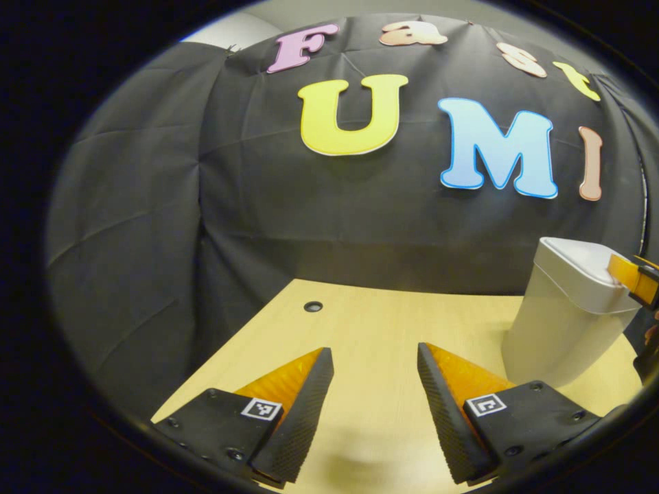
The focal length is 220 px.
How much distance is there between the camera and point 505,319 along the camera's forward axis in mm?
428

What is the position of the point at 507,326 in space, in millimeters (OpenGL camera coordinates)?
(453, -242, -397)

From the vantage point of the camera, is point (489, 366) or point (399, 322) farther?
point (399, 322)

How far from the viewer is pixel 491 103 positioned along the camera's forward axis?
0.36 m

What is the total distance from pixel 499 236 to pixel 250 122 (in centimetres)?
93.8

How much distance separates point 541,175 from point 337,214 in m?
0.64

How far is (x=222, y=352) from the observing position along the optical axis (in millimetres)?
416

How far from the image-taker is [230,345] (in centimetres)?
44.2

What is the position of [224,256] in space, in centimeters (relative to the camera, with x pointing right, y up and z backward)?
(-46.8, -4.5, -89.8)

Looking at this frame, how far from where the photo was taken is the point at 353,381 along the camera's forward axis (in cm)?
34.5

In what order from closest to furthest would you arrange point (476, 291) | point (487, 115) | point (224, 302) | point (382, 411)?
1. point (382, 411)
2. point (487, 115)
3. point (476, 291)
4. point (224, 302)

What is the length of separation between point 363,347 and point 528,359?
0.35 meters

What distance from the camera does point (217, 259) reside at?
3.038 feet

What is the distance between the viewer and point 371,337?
0.47m

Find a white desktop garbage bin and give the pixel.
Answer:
[568, 323]

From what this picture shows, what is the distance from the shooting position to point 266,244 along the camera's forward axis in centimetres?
78.6

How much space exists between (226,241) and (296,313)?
0.50 metres

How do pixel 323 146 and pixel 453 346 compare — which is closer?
pixel 453 346

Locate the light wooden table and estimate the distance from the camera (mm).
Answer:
(371, 323), 520 mm
